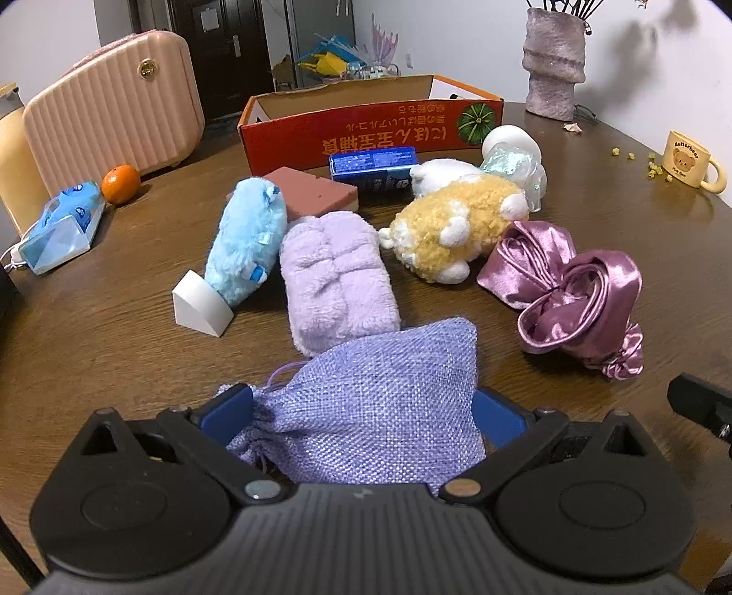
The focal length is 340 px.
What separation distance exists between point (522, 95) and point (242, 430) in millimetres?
1191

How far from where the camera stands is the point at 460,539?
1.76 inches

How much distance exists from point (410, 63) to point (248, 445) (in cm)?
204.1

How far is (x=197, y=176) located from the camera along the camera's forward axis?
0.416m

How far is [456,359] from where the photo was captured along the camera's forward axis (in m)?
0.150

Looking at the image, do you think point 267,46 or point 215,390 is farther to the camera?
point 267,46

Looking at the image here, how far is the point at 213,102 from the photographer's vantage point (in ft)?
12.242

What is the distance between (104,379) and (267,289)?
0.463 feet

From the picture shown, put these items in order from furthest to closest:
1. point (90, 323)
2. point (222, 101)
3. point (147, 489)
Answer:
point (222, 101), point (90, 323), point (147, 489)

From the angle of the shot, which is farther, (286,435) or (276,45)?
(276,45)

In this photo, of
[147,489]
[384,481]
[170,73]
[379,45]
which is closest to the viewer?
[147,489]

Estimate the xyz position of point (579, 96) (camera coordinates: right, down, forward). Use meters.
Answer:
(0.567, -0.551, 0.642)

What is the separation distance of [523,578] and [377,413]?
9.6 cm

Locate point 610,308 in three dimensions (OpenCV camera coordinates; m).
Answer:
(0.110, 0.001, 0.124)

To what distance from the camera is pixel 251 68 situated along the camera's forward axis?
140.38 inches

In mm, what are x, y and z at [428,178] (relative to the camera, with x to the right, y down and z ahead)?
(51, -101, 256)

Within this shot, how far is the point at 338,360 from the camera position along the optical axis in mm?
146

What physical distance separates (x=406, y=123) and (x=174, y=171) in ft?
1.188

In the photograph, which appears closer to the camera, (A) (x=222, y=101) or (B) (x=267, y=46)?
(B) (x=267, y=46)

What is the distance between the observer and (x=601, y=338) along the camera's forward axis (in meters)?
0.134

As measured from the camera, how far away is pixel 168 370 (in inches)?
7.59

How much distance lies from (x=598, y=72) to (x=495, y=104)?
550 millimetres

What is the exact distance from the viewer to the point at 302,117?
0.328 m
